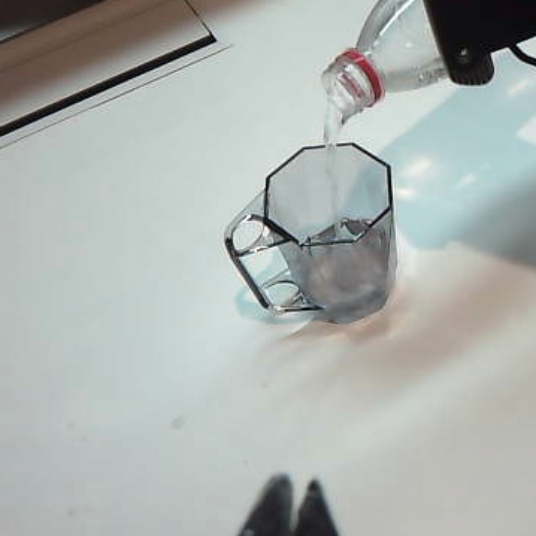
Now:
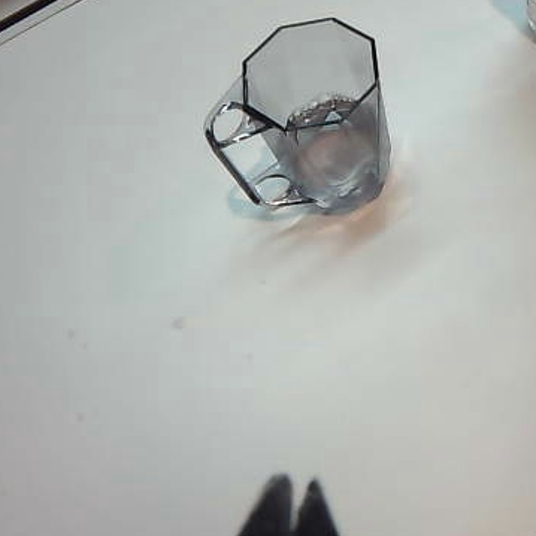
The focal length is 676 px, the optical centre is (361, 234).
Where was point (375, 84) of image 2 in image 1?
[389, 207]
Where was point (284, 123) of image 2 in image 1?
[301, 238]
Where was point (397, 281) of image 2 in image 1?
[397, 393]
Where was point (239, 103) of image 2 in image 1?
[260, 216]
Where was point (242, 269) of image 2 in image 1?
[246, 371]
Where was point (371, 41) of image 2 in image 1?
[387, 167]
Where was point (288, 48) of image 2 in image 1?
[310, 168]
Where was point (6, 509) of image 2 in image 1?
out of view
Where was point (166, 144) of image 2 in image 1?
[180, 243]
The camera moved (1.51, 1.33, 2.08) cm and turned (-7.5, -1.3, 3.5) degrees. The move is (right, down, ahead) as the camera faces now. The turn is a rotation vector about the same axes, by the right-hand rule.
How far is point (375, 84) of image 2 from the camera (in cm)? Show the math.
Match in image 1: (389, 207)
Lens distortion: small
Without the rotation = (389, 207) rotated by (7.5, 1.3, -3.5) degrees = (400, 115)
Shift in y = 115 - 84 = 31 px
Pixels from centre = 115 - 234 = -119 px
Depth = (focal length · move down - pixels from centre · move ahead) / shift = (676 · 1.33 - (-119) · 2.08) / 31 = (899.08 - (-247.52)) / 31 = 1146.6 / 31 = 37.0 cm
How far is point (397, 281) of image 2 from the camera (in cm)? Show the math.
Match in image 1: (397, 393)
Lens distortion: small
Without the rotation = (397, 393) rotated by (7.5, 1.3, -3.5) degrees = (418, 299)
Shift in x = 418 - 397 = 21 px
Pixels from centre = 418 - 361 = 57 px
Depth = (focal length · move right - pixels from centre · move ahead) / shift = (676 · 1.51 - 57 · 2.08) / 21 = (1020.76 - 118.56) / 21 = 902.2 / 21 = 43.0 cm
